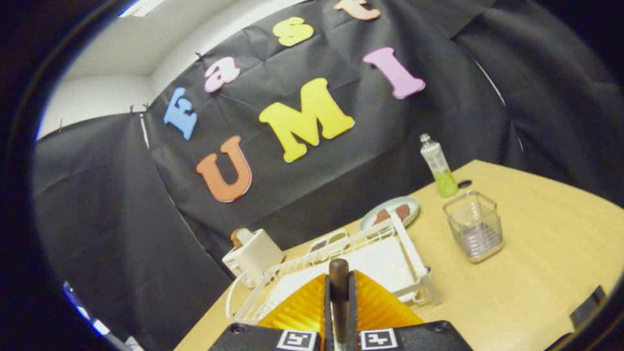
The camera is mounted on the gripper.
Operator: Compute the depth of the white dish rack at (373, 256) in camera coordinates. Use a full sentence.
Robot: The picture puts the white dish rack at (373, 256) at a depth of 43.6 centimetres.
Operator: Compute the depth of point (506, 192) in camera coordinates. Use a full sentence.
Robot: The picture puts point (506, 192) at a depth of 33.8 centimetres.
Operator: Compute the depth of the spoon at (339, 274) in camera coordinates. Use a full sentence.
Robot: The picture puts the spoon at (339, 274) at a depth of 11.8 centimetres.
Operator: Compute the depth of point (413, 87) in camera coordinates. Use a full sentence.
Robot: The picture puts point (413, 87) at a depth of 75.0 centimetres.
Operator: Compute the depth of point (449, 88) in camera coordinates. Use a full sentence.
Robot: The picture puts point (449, 88) at a depth of 69.5 centimetres.
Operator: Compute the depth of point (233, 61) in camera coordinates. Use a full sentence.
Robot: The picture puts point (233, 61) at a depth of 90.6 centimetres.
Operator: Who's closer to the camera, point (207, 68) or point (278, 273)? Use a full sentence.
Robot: Of point (207, 68) and point (278, 273), the shallower in depth is point (278, 273).
